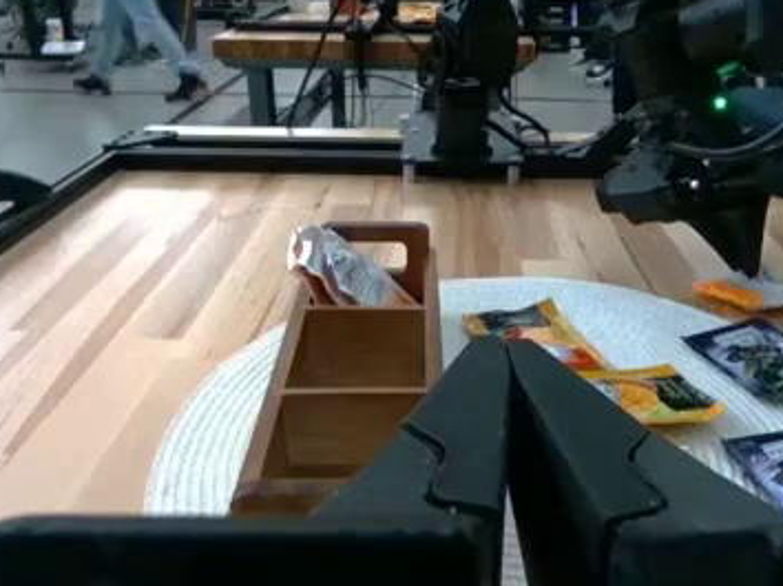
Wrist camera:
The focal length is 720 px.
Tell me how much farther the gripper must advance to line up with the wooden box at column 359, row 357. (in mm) around 242 millimetres
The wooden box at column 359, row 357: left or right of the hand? left
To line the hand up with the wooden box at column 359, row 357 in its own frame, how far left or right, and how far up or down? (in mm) left: 59 millimetres and down: 127 millimetres
